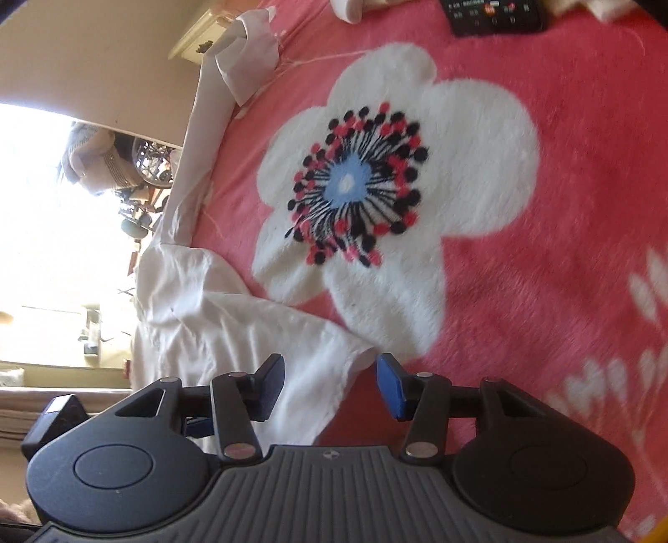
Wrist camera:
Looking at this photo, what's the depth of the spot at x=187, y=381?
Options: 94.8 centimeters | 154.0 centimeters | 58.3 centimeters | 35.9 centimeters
35.9 centimeters
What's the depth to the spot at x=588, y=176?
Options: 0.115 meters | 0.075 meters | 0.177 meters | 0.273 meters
0.115 meters
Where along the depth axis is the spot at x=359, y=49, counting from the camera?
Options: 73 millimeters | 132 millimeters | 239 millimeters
239 millimeters
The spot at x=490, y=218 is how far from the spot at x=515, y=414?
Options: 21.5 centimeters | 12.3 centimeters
12.3 centimeters
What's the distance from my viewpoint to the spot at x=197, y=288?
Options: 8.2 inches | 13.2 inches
13.2 inches
